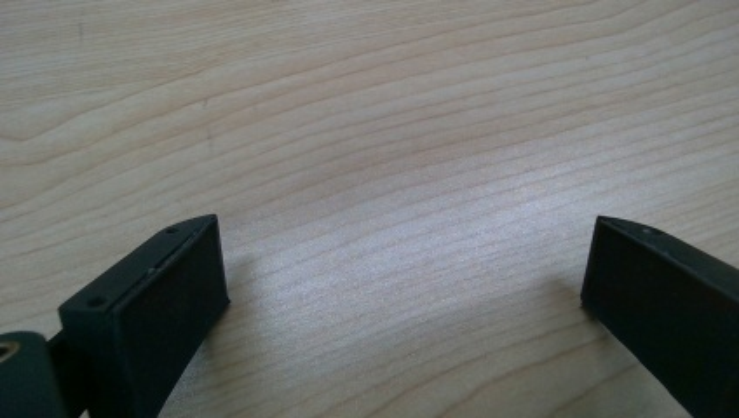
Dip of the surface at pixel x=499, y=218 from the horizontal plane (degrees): 0°
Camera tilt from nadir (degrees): 25°
